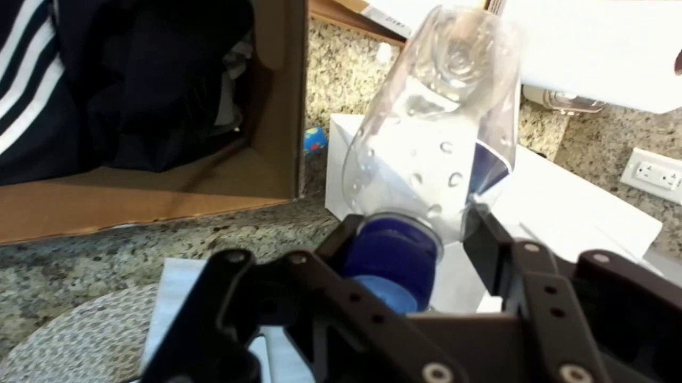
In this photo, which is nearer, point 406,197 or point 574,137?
point 406,197

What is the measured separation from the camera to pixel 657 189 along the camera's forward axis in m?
0.796

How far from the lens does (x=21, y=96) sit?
1.048 ft

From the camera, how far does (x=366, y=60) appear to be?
0.598 meters

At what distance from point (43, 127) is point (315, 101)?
0.343 metres

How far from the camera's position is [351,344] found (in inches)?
3.47

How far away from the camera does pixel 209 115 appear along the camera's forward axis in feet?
1.295

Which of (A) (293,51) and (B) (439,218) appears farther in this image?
(A) (293,51)

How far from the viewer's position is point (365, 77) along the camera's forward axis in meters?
0.609

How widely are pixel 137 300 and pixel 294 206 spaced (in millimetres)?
232

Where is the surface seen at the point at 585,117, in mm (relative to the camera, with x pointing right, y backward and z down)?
(542, -877, -169)

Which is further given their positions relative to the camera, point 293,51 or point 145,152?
point 145,152

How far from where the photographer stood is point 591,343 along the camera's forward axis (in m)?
0.077

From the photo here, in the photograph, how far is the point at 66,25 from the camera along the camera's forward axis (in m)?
0.309

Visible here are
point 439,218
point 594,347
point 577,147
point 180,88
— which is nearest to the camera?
point 594,347

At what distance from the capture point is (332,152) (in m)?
0.563

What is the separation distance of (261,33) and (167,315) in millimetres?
353

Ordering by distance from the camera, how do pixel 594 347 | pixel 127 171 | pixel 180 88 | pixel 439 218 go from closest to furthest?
pixel 594 347, pixel 439 218, pixel 180 88, pixel 127 171

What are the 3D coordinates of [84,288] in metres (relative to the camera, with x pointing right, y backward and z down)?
(-0.287, -0.433, 0.106)

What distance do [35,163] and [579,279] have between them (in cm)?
40.1

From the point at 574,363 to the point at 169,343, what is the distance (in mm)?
82

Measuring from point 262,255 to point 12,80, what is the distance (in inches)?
12.13

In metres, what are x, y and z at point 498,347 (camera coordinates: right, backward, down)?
(0.034, -0.087, 0.035)
